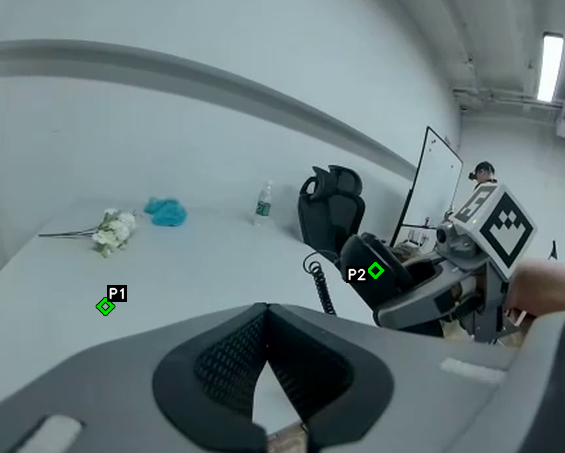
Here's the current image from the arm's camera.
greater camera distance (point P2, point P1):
point P1
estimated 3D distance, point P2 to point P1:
44.3 centimeters
